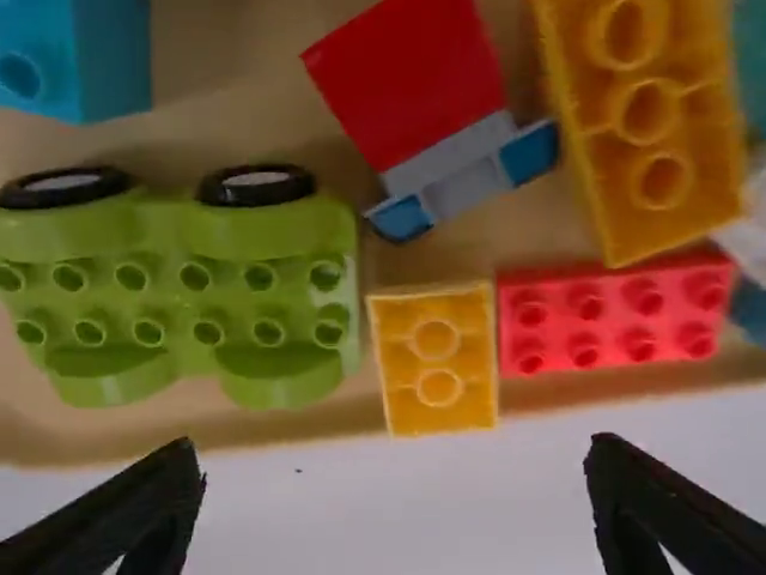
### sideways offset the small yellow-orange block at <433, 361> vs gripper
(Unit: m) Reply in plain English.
0.011 m right to line up with the small yellow-orange block at <433, 361>.

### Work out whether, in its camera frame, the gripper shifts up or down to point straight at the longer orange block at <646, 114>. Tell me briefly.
In the picture, up.

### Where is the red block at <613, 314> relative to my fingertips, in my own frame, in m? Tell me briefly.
Roughly 0.062 m right, 0.009 m up and 0.046 m forward.

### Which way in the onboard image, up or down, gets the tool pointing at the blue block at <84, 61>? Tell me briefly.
Up from the camera's view.

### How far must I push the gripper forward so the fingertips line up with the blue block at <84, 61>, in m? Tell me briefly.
0.031 m more.

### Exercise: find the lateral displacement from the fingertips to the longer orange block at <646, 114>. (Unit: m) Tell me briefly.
Estimate: 0.054 m right.

